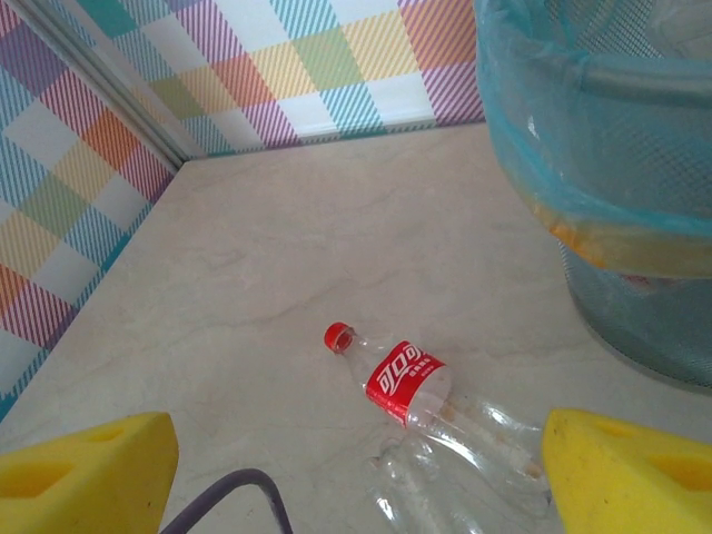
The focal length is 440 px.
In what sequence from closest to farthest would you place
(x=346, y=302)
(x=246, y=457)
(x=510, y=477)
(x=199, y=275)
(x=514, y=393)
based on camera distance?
1. (x=510, y=477)
2. (x=514, y=393)
3. (x=246, y=457)
4. (x=346, y=302)
5. (x=199, y=275)

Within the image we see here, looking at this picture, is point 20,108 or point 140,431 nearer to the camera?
point 140,431

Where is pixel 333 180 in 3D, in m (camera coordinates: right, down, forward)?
(-0.027, -0.135, 0.672)

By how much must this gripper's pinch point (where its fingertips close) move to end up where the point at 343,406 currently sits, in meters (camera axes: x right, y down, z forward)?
(-0.009, 0.104, 0.348)

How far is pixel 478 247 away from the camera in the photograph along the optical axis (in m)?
0.48

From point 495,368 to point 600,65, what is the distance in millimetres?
296

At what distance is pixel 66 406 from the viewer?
0.63 meters

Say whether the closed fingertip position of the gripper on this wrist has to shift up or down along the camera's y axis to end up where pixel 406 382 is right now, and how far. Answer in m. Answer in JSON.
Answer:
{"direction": "down", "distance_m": 0.059}

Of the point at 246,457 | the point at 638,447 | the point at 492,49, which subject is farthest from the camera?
the point at 246,457

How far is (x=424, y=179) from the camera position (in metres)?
0.59

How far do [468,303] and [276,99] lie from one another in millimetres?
498

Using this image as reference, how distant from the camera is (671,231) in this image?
182 mm

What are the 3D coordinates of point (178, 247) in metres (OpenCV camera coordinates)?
(-0.295, -0.036, 0.748)

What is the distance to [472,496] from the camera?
346 millimetres

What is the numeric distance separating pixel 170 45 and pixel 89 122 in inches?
9.63

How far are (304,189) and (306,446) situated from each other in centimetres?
39.7

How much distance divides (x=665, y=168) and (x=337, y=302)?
0.39 metres

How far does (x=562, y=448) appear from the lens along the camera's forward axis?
0.278ft

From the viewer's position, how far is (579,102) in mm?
167

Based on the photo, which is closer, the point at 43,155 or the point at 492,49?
the point at 492,49

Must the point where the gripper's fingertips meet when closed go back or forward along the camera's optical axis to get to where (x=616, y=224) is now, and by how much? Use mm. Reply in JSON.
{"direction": "forward", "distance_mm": 101}

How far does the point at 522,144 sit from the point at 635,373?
9.88 inches

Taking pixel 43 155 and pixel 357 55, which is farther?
pixel 43 155

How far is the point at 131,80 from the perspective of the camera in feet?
2.71

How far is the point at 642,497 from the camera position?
0.06 meters

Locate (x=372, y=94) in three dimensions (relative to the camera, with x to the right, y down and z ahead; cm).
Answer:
(3.2, -26.5, 66.1)

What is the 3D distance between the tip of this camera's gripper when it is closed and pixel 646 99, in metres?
0.15
